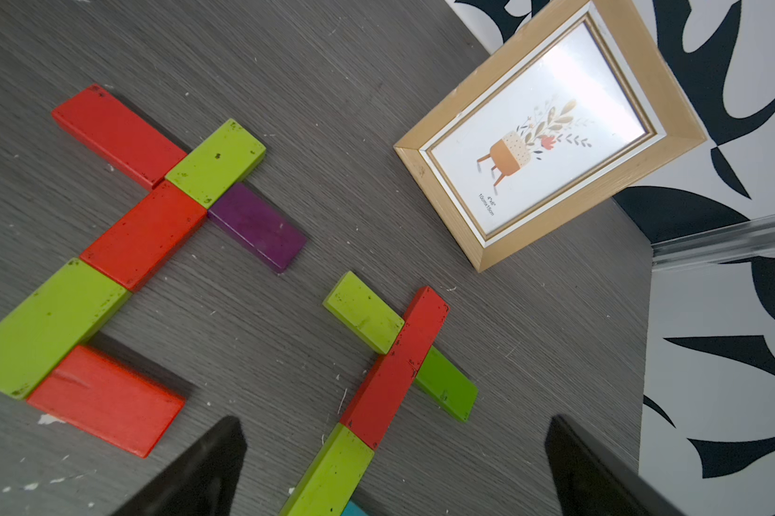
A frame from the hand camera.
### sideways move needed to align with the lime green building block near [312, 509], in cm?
left: 5.4 centimetres

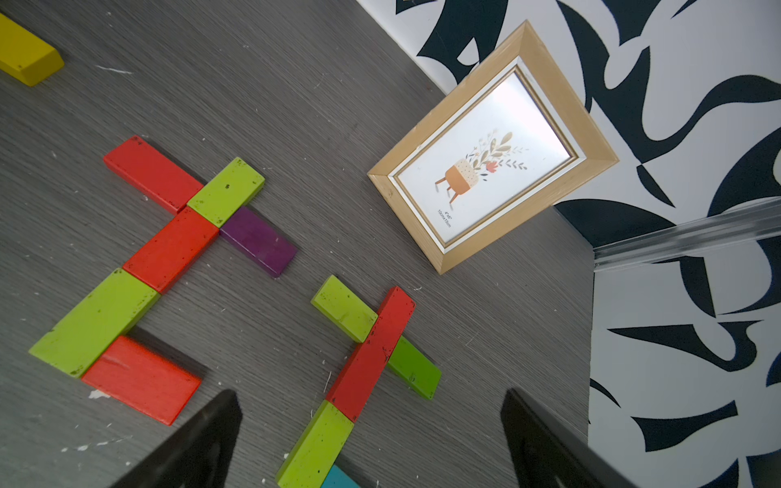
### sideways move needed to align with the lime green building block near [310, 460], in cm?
left: 5.0 centimetres

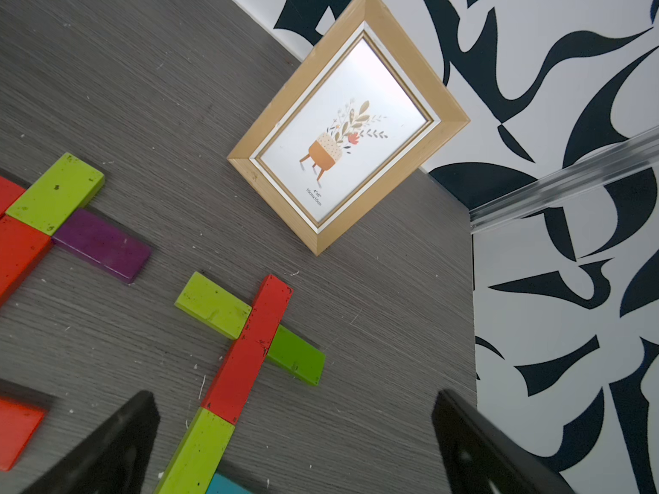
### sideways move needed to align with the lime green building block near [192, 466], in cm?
left: 7.7 centimetres

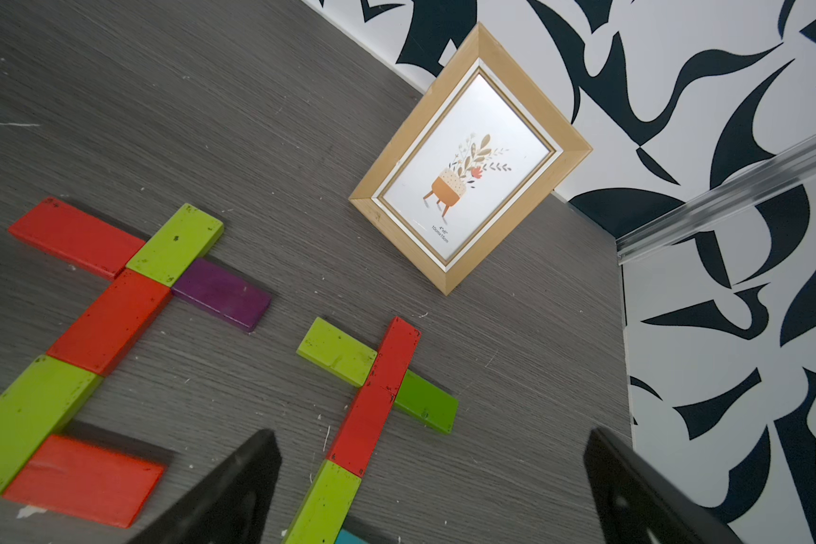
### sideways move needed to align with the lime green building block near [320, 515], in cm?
left: 8.1 centimetres

